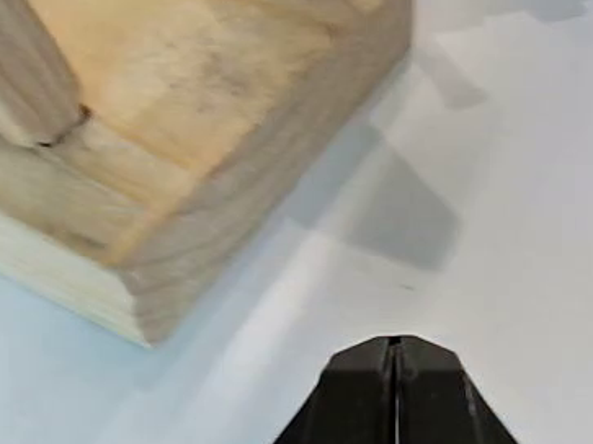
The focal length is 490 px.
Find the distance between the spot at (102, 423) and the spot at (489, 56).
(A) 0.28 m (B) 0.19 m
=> (B) 0.19 m
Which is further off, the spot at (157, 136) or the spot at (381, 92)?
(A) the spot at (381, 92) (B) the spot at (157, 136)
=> (A) the spot at (381, 92)
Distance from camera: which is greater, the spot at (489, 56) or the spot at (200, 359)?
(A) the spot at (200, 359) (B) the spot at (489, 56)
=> (B) the spot at (489, 56)
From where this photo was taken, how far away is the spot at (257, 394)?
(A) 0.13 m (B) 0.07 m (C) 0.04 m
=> (A) 0.13 m
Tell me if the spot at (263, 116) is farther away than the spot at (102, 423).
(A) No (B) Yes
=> (B) Yes
